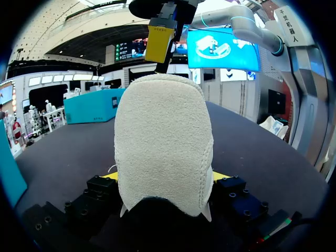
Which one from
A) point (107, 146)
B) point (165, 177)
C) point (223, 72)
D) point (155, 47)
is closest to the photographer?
point (165, 177)

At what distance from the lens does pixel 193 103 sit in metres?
0.06

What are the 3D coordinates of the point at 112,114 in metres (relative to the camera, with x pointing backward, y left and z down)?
(-0.479, 0.260, -0.068)

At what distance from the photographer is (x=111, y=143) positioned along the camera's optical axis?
0.25m

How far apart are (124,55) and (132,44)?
2.513 feet

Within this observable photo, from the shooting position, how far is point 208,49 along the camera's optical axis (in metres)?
1.16

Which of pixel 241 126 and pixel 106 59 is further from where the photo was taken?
pixel 106 59

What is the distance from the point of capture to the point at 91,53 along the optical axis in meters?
4.22

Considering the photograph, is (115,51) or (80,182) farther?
(115,51)

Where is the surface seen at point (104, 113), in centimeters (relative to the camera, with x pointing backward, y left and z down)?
(-41.9, 26.6, -6.6)

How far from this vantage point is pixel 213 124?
14.34 inches

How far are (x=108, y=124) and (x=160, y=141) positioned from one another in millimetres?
413

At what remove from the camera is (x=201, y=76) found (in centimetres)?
491.3

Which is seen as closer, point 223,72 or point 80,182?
point 80,182

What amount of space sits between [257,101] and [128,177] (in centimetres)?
206.1

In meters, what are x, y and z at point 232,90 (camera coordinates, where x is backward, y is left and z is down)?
(-3.547, -2.472, -1.452)

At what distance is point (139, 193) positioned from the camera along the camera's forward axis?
5.2 centimetres

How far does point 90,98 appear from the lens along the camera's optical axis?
39.0 cm

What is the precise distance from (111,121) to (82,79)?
6.37 meters

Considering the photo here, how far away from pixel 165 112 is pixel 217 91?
5137mm

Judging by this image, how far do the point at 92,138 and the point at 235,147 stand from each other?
381mm

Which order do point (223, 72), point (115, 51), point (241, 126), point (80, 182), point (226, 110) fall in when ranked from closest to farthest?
point (80, 182), point (241, 126), point (226, 110), point (223, 72), point (115, 51)

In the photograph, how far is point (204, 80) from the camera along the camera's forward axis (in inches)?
190.54
